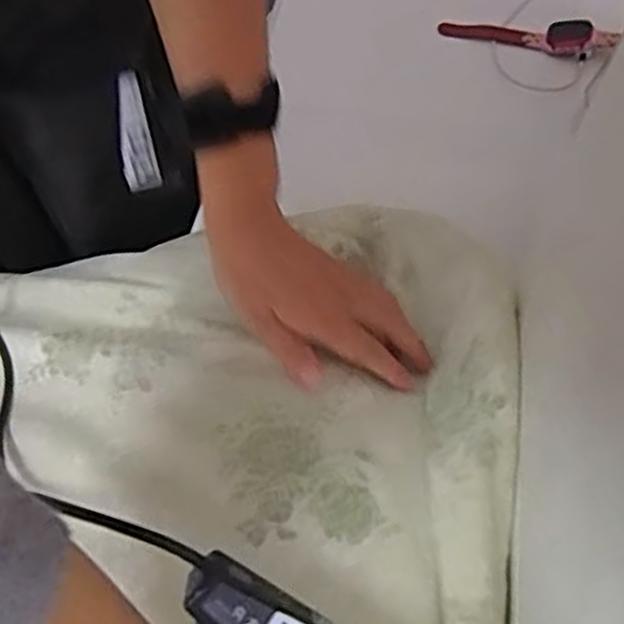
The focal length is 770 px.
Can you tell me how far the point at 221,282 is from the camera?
46.6cm

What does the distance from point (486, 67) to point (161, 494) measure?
2.133 ft

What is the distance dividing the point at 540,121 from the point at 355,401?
0.513 meters

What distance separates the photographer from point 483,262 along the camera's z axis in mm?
485

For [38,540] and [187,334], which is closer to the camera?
[38,540]

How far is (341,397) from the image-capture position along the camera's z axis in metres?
0.472

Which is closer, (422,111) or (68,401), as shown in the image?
(68,401)

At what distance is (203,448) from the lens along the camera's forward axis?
45.0 centimetres

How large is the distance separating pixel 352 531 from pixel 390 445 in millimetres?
57

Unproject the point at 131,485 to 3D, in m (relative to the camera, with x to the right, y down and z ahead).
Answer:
(-0.098, 0.094, 0.445)

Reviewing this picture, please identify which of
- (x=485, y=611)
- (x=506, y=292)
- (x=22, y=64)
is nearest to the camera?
(x=485, y=611)

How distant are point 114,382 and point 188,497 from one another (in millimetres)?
100

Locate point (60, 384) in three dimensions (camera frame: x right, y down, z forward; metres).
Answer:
(-0.160, 0.044, 0.513)

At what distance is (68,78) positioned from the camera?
580 mm

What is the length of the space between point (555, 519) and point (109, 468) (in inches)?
9.76

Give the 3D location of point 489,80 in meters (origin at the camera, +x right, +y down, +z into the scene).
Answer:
(0.212, -0.275, 0.881)

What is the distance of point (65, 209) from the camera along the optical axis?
67.5 centimetres

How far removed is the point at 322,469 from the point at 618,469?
156 millimetres

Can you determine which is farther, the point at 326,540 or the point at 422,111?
the point at 422,111

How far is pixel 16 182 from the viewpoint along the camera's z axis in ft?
2.180

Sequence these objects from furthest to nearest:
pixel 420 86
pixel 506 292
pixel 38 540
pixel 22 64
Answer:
pixel 420 86 > pixel 22 64 > pixel 506 292 > pixel 38 540

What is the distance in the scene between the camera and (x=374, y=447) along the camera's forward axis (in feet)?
1.489

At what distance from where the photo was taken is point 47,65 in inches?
22.38
